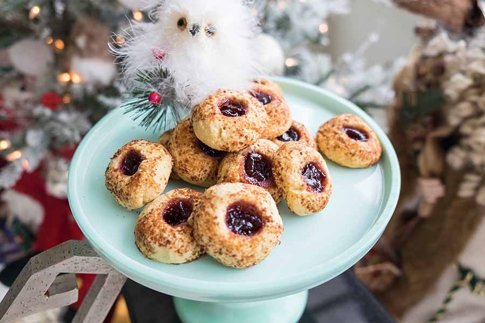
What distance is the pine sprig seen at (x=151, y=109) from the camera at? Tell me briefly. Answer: It's 17.6 inches away.
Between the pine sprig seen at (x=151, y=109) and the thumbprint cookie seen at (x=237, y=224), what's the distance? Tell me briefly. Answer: Looks like 4.7 inches.
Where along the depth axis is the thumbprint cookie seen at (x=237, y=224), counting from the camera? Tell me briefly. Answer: It's 15.0 inches away.
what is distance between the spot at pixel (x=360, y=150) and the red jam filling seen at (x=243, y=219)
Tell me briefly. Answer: Roughly 4.5 inches in a straight line.
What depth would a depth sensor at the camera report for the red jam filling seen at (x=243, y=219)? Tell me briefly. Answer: 15.0 inches.
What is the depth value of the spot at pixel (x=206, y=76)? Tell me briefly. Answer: Close to 16.6 inches.
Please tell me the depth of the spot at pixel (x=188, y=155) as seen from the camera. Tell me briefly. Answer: Roughly 16.7 inches from the viewpoint.
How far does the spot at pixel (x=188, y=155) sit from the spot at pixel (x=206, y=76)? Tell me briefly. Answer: 2.2 inches
